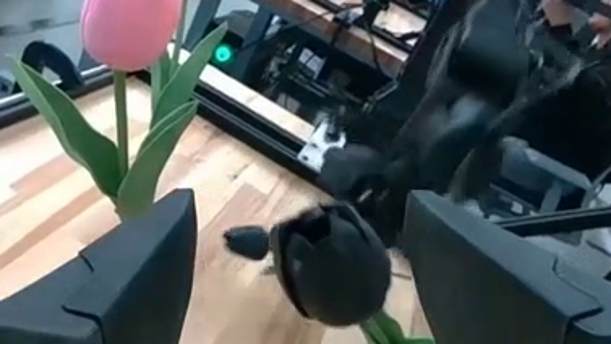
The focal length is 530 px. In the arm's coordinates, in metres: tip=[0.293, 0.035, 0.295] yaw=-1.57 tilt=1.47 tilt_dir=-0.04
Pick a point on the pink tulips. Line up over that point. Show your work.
Pink tulips: pixel (130, 0)
Going straight down, the gripper lands: below the image
Offset right in the image ~ -0.059 m
Offset up in the image ~ 0.084 m
Image right, in the arm's axes = (cos(yaw), sin(yaw)) = (cos(-1.57), sin(-1.57)) = (0.001, -1.000)
Image up, in the arm's axes = (-sin(yaw), cos(yaw)) = (1.000, 0.001)
Move = offset right * image right + offset up * image up = -0.059 * (0.001, -1.000) + 0.084 * (1.000, 0.001) = (0.084, 0.059) m
Goal = tip + move = (0.293, 0.035) + (0.084, 0.059) = (0.377, 0.094) m
Distance to move = sqrt(0.084**2 + 0.059**2) = 0.103 m
Already lined up (within 0.02 m)? 0.103 >= 0.02, so no
